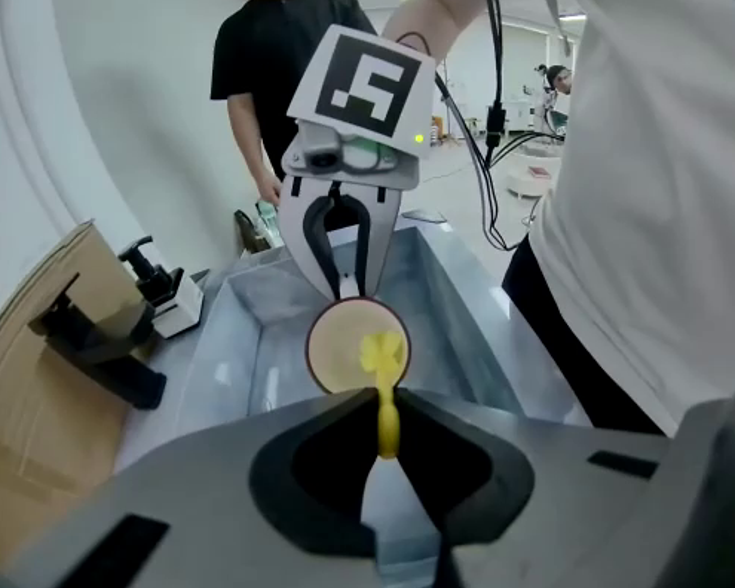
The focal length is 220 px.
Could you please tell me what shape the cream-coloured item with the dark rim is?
It is round.
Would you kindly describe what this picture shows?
A gripper holds a yellow tool near a round, cream-coloured dish held by another gripper over a grey basin, with people standing nearby.
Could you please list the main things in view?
In view are two grippers, a round dish, a yellow tool, a grey sink, a black faucet, a pump bottle, cardboard, cables and people.
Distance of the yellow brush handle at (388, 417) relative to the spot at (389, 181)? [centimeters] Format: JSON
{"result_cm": 15.7}
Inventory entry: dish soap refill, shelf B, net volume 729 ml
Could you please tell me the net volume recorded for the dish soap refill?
729 ml
